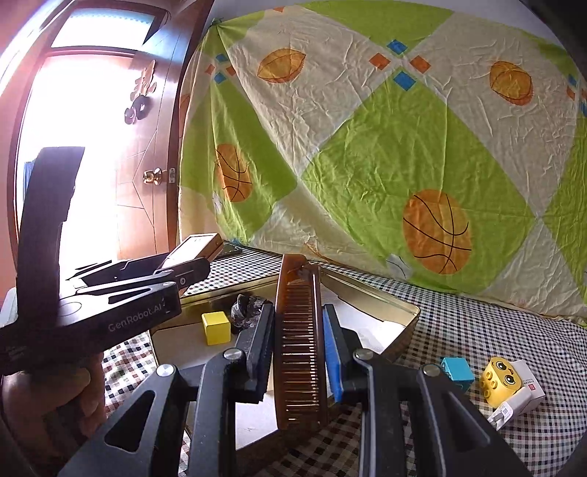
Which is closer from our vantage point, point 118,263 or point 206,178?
point 118,263

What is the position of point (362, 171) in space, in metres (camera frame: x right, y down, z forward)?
(0.132, -0.163, 0.418)

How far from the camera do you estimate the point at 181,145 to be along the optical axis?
0.611 meters

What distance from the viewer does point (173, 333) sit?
0.233 meters

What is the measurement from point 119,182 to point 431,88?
1372 millimetres

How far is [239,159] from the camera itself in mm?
553

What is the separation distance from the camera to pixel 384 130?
373 mm

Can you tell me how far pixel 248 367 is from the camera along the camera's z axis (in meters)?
0.074

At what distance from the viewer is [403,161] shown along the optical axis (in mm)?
372

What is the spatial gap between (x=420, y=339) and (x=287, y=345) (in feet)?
0.857

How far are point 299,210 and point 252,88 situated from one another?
1.179 ft

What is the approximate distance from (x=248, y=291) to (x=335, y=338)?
9.30 inches

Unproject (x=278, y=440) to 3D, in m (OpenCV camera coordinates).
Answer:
(-0.011, 0.118, 0.105)

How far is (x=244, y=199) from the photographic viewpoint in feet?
1.887

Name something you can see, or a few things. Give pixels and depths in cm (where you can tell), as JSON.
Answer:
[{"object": "blue block", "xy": [457, 371], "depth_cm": 16.6}, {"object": "white box", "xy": [533, 384]}, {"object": "yellow toy", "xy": [501, 378]}, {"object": "brown comb", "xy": [299, 341], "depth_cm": 10.2}, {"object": "yellow cube", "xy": [215, 327], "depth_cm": 22.8}]

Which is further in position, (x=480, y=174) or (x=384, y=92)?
(x=384, y=92)

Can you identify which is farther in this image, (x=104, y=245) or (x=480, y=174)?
(x=104, y=245)

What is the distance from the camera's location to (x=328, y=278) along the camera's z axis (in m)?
0.378
